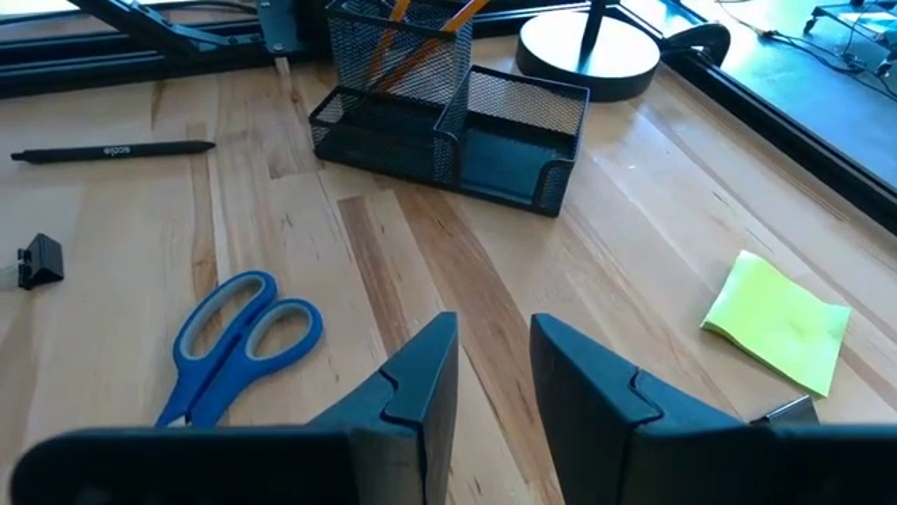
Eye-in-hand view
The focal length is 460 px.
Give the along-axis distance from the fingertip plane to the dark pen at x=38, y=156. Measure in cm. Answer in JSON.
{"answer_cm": 26.0}
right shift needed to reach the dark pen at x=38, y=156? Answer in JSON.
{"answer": false}
